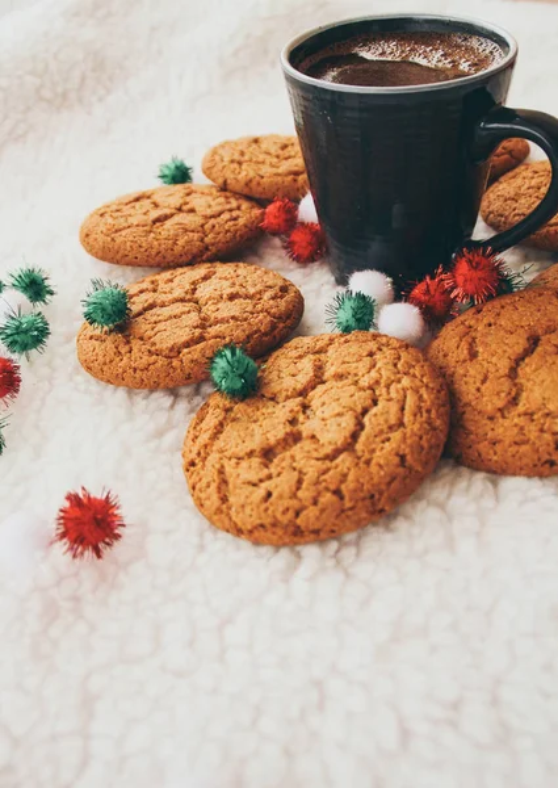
Measured across, the green pom pom at pixel (234, 372) comes to 1.8 cm.
Measured along its longest side, the round cookie at pixel (319, 439) is about 8.7 cm.
The distance from the red pom pom at pixel (88, 524) to the round cookie at pixel (319, 439) is 7.7 cm.
From the image, the width of the red pom pom at pixel (88, 524) is estimated at 2.1 cm.
